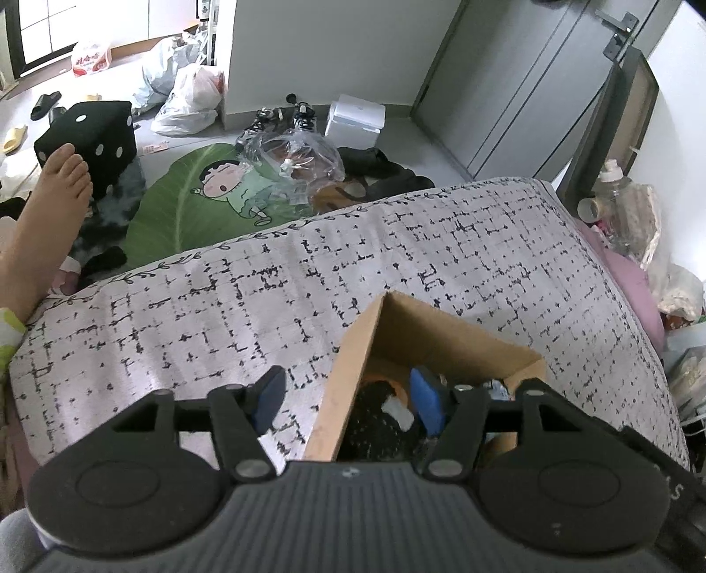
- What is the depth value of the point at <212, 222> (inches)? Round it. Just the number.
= 33
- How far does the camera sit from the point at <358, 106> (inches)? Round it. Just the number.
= 44
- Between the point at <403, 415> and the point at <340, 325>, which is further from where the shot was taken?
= point at <340, 325>
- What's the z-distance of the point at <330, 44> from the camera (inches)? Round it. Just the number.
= 37
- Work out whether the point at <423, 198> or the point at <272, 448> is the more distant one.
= point at <423, 198>
